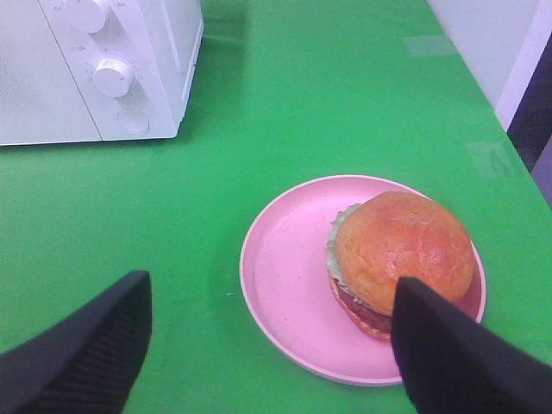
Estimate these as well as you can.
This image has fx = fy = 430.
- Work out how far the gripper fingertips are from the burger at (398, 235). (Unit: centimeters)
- around 21.3 centimeters
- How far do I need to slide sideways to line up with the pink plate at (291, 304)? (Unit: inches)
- right 0.7 inches
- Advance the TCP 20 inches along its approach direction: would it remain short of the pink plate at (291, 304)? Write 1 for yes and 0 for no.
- 0
